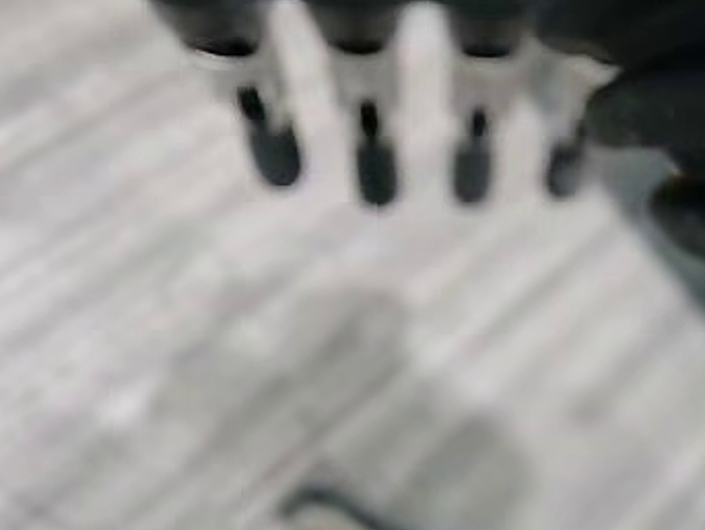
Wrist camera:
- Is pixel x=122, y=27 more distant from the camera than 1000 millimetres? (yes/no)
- No
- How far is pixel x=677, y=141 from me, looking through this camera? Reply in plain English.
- The camera is separated from pixel x=677, y=141 by 64 millimetres.
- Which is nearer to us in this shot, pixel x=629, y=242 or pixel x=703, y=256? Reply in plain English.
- In the depth comparison of pixel x=629, y=242 and pixel x=703, y=256, the closer one is pixel x=703, y=256.
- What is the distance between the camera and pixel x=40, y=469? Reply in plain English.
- Along the camera's viewing axis, pixel x=40, y=469 is 521 millimetres out.
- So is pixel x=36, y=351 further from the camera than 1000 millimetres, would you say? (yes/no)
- No
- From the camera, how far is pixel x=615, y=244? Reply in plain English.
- Pixel x=615, y=244 lies at roughly 628 millimetres from the camera.
